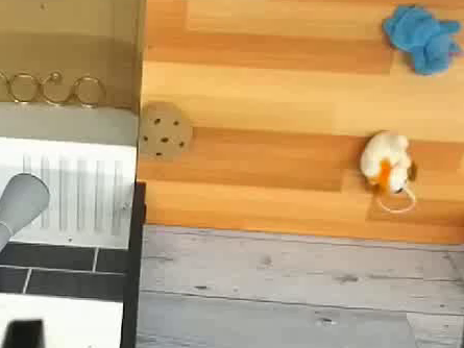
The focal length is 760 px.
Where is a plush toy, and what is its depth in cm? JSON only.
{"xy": [416, 32], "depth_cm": 68.2}
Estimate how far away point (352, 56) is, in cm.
70.9
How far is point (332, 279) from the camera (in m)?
0.773
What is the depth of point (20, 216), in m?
0.792
